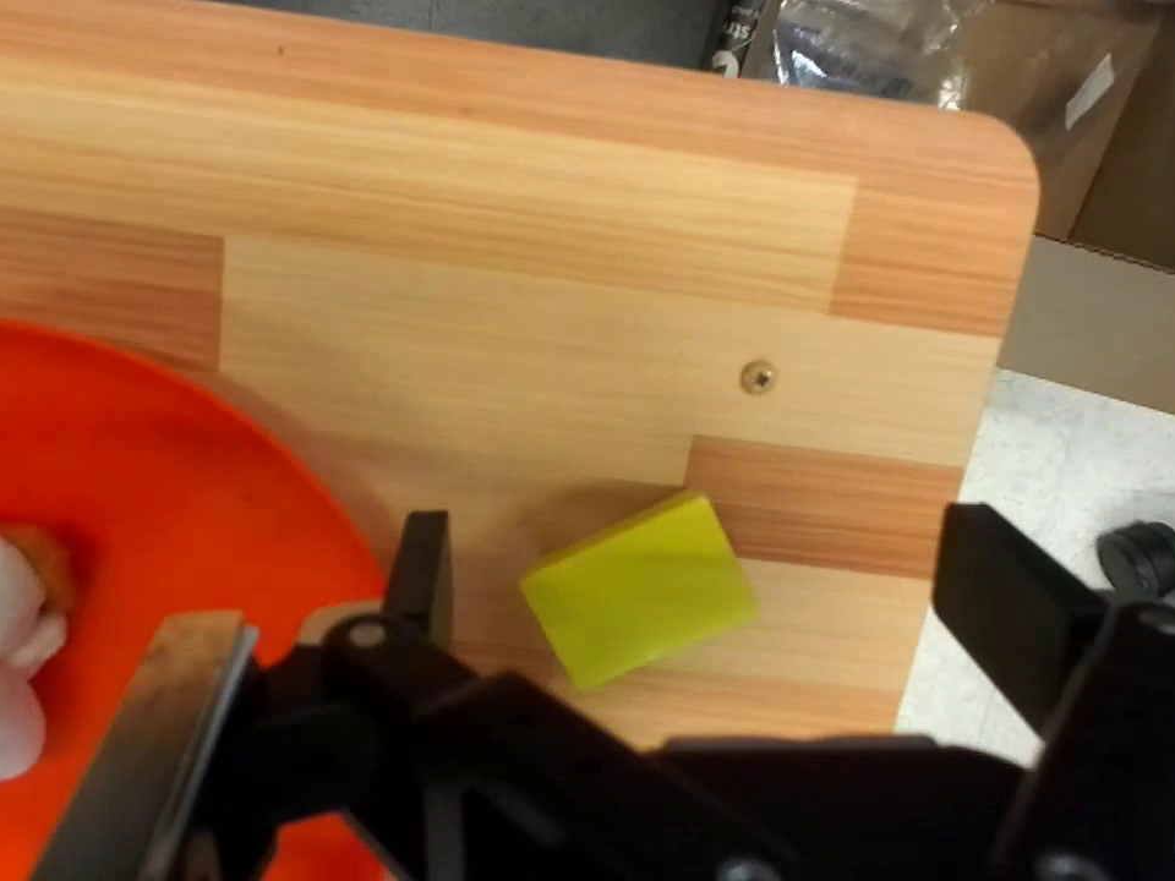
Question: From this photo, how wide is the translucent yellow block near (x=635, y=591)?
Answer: Close to 3.1 cm.

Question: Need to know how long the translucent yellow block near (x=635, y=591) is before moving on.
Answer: 4.5 cm.

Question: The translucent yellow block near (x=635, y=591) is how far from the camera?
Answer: Maybe 19.8 cm.

